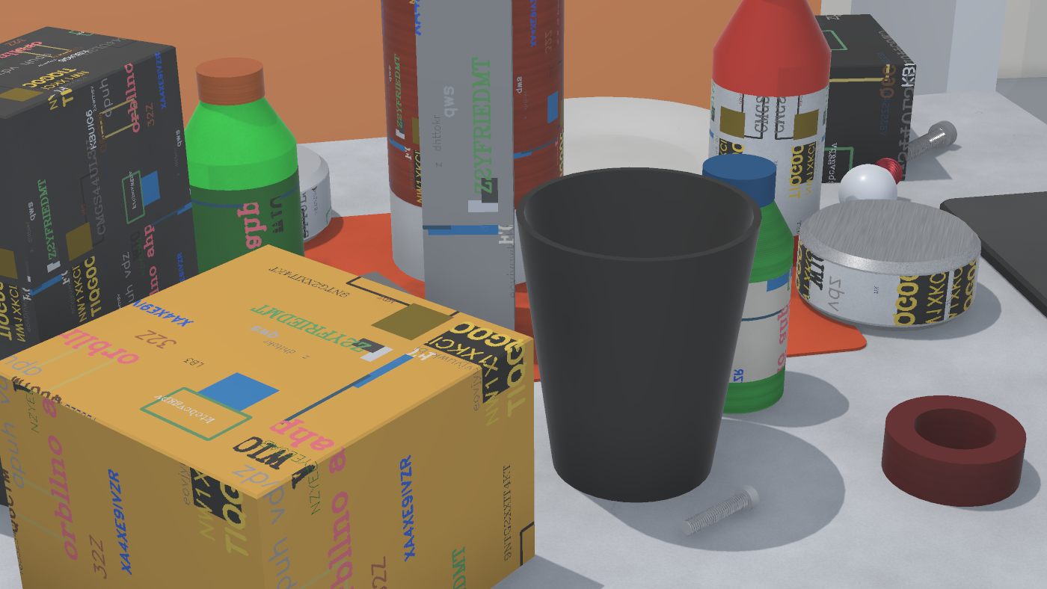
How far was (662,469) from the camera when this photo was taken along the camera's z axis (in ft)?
2.02

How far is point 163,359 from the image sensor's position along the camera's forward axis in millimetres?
538

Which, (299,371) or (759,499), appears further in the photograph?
(759,499)

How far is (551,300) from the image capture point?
591mm

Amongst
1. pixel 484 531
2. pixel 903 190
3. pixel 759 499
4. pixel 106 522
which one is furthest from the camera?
pixel 903 190

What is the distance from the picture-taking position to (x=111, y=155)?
0.59m

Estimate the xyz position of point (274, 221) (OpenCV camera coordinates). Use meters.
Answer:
(-0.113, -0.033, 0.737)

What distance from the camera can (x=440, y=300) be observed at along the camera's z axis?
729mm

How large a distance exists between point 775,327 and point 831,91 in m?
0.27

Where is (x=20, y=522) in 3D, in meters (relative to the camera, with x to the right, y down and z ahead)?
(-0.173, 0.078, 0.557)

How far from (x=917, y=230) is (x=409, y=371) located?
1.092 feet

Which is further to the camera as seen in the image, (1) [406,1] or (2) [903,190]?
(2) [903,190]

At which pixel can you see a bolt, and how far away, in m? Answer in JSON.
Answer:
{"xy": [932, 139], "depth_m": 0.958}

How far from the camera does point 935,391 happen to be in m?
0.70

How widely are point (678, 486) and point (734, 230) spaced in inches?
3.99

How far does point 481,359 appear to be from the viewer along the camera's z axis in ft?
1.76

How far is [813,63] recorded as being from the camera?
0.78m

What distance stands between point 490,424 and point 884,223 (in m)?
0.31

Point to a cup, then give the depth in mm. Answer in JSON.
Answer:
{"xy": [636, 322], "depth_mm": 578}
